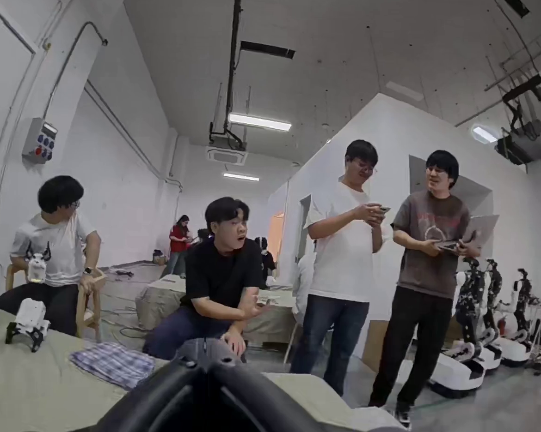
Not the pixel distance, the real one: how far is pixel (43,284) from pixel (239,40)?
They're about 593 cm apart.
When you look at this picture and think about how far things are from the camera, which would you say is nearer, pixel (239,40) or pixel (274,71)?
That would be pixel (239,40).
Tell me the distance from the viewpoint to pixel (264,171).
The depth is 922 cm.
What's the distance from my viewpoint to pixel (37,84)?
It's about 149 cm away.
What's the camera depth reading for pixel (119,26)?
The depth is 377 cm.
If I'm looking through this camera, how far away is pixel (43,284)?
Somewhere near 107 cm.
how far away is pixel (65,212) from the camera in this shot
It's roughly 114 cm from the lens.
